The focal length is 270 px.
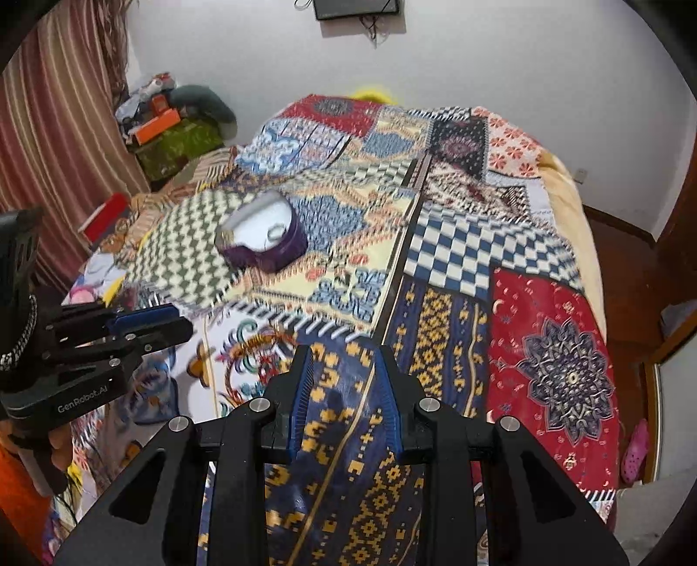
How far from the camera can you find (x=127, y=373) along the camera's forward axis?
103 mm

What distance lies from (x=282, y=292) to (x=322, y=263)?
0.146ft

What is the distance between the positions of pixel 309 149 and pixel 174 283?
403 millimetres

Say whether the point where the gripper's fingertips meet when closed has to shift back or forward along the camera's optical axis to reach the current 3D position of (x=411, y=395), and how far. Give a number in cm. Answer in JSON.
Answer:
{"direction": "back", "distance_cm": 4.2}

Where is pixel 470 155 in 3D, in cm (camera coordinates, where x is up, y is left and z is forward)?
(28.4, -28.1, 47.8)

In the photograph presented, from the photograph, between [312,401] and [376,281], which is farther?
[376,281]

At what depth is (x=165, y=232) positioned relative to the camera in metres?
0.332

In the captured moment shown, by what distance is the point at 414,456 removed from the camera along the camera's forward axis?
6.6 cm

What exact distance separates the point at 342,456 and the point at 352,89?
4.936 feet

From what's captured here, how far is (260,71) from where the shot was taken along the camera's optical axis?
1.118 m

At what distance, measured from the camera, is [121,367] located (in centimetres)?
9.8

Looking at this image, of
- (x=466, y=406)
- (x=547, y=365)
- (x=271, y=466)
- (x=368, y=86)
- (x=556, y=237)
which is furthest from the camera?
(x=368, y=86)

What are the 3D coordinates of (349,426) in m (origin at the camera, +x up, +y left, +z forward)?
(-0.078, -0.005, 0.139)

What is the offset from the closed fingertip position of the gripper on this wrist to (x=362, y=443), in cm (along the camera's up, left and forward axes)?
(-4.5, -1.1, -0.5)

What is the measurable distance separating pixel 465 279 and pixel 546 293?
9.3 centimetres

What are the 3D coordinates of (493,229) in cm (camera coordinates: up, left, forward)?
(6.5, -17.1, 26.0)

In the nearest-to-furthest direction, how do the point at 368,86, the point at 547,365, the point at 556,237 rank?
the point at 547,365 → the point at 556,237 → the point at 368,86

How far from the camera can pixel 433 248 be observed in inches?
9.60

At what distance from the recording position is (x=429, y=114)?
57.2cm

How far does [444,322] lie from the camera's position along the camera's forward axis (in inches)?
8.06

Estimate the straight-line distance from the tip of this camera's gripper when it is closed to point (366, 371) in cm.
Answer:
4.1

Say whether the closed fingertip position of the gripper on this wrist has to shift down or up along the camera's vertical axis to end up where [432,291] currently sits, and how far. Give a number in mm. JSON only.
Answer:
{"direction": "up", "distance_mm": 33}

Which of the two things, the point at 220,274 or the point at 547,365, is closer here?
the point at 547,365

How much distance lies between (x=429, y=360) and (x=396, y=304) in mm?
53

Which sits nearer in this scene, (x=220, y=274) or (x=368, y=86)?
(x=220, y=274)

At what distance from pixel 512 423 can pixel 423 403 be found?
0.103 feet

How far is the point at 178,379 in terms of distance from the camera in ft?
0.555
